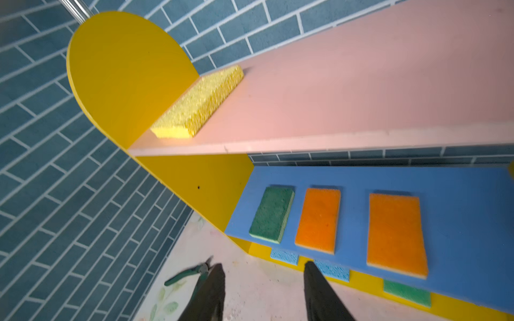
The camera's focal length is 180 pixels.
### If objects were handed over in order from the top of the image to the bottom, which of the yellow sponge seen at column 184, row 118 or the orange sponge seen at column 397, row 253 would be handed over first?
The yellow sponge

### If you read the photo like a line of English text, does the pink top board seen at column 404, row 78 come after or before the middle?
After

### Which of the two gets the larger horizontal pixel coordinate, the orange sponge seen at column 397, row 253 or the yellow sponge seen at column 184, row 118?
The orange sponge

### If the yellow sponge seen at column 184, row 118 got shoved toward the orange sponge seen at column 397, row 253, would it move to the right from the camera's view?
Yes

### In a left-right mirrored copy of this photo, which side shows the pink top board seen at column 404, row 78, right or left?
Left

